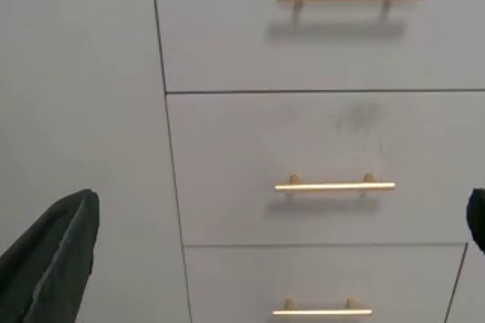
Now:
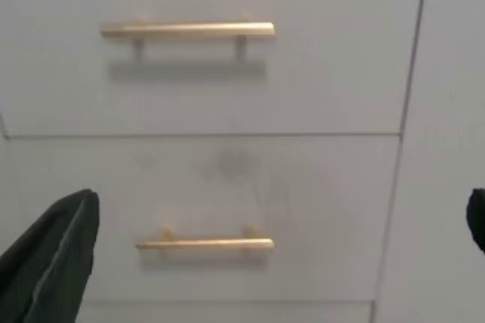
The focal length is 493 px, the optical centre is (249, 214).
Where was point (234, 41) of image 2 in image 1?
[381, 5]
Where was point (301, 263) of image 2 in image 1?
[409, 205]
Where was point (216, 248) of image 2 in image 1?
[339, 192]
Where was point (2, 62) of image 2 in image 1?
[179, 26]
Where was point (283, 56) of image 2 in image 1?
[420, 17]
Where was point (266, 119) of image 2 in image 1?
[398, 73]
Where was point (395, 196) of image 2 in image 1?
out of view
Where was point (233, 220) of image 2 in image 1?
[356, 166]
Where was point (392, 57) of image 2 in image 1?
out of view
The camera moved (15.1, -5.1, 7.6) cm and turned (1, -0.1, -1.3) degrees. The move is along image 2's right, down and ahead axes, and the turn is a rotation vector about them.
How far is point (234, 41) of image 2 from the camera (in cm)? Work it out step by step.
Same point in image 1: (381, 5)
Lens distortion: small
With the camera's turn undone = (381, 5) rotated by (-1, 0.1, 1.3) degrees = (386, 18)
Shift in x = 386 - 234 = 152 px
Pixels from centre = 386 - 249 = 137 px
Depth = (focal length * move right - pixels from centre * move ahead) / shift = (493 * 15.1 - 137 * 7.6) / 152 = (7444.3 - 1041.2) / 152 = 6403.1 / 152 = 42.1 cm
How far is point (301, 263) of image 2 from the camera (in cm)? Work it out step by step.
Same point in image 1: (409, 205)
Lens distortion: small
With the camera's turn undone = (409, 205) rotated by (-1, 0.1, 1.3) degrees = (410, 217)
Shift in x = 410 - 301 = 109 px
Pixels from centre = 410 - 249 = 161 px
Depth = (focal length * move right - pixels from centre * move ahead) / shift = (493 * 15.1 - 161 * 7.6) / 109 = (7444.3 - 1223.6) / 109 = 6220.7 / 109 = 57.1 cm
